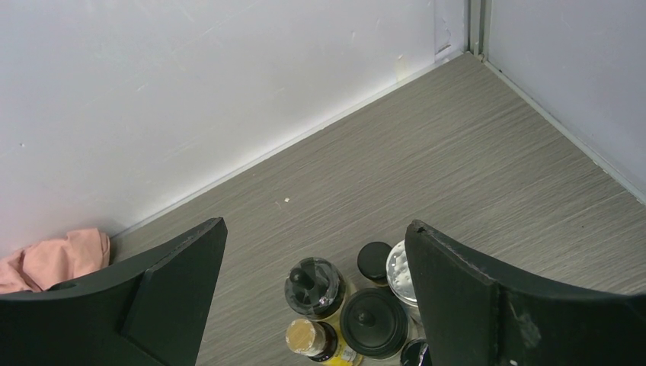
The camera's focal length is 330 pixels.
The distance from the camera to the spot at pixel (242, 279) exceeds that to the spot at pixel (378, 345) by 21.0 cm.
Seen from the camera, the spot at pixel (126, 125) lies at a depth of 50.7 cm.
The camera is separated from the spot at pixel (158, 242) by 60.9 cm.
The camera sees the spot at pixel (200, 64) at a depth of 47.2 cm.
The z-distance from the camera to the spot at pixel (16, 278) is 54.2 cm.
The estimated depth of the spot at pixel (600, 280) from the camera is 34.9 cm.
